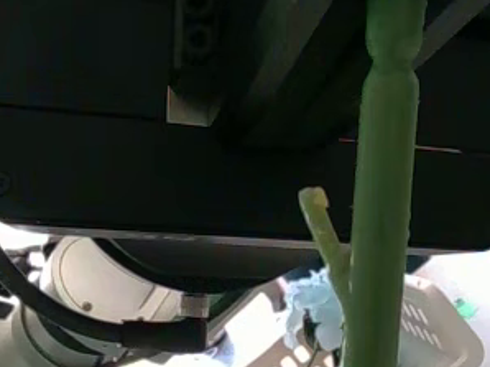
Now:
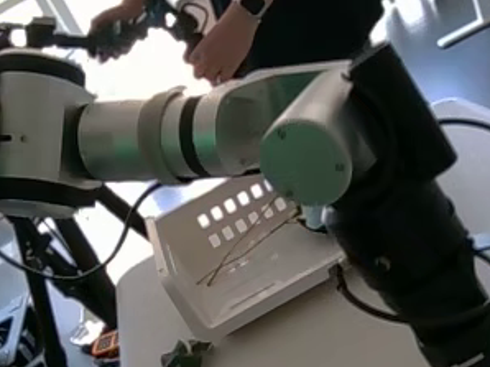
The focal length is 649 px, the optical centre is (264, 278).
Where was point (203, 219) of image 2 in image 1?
out of view
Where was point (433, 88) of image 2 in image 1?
hidden
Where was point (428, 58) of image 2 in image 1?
hidden
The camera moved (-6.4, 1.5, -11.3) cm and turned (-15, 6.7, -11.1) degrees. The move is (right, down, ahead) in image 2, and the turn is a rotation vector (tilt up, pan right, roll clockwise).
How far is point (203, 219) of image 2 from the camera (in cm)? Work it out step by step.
Match in image 1: out of view, so can't triangulate
Depth ≈ 106.2 cm
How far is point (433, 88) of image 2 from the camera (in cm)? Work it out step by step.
Match in image 1: hidden, so can't triangulate
Depth ≈ 318.6 cm
